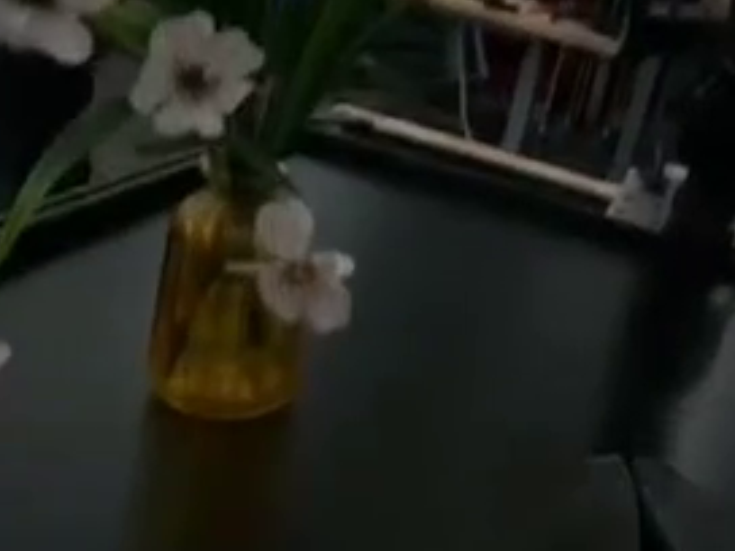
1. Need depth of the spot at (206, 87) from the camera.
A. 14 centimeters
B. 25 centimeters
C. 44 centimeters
B
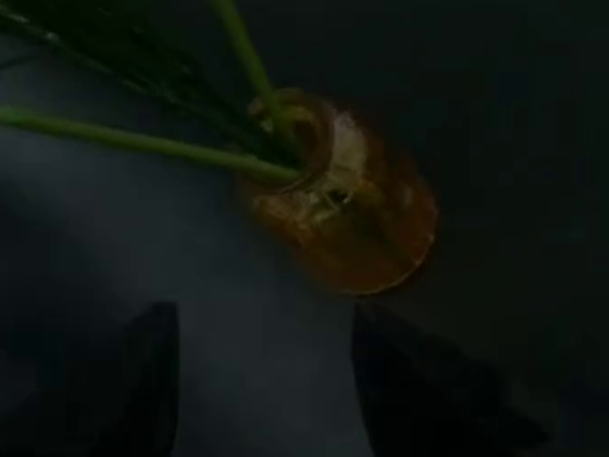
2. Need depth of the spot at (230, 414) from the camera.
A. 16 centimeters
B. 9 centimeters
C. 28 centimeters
C
